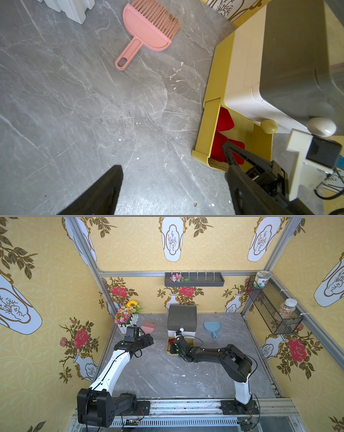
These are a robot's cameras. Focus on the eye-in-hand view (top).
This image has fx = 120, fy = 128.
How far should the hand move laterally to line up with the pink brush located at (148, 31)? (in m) left 0.06 m
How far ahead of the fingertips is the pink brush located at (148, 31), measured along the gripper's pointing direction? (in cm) approximately 26 cm
